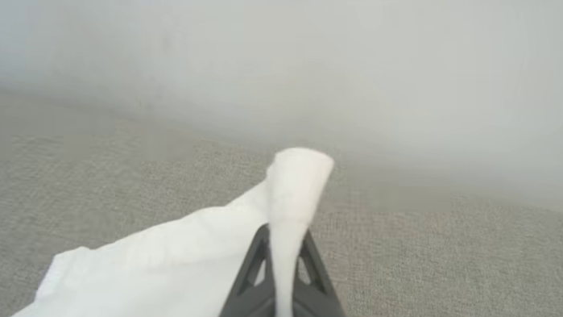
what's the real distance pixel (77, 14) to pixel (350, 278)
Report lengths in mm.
368 mm

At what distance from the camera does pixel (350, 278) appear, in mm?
238 mm

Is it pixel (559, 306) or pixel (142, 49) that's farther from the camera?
Pixel (142, 49)

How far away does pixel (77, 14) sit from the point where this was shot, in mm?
413 mm

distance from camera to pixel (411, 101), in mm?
401 mm

